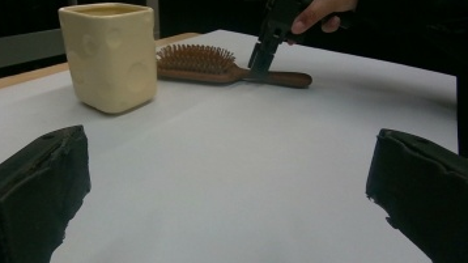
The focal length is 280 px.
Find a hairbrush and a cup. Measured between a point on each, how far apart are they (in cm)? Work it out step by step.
Hairbrush: at (192, 63), depth ~ 40.3 cm
Cup: at (107, 29), depth ~ 27.6 cm
Difference across the image ~ 7.9 cm
Depth difference = 40.3 - 27.6 = 12.7 cm
Straight-line distance = sqrt(difference across the image**2 + depth difference**2) = sqrt(7.9**2 + 12.7**2) = 15.0 cm
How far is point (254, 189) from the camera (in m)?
0.23
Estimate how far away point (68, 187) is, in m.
0.08
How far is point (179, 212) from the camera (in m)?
0.21
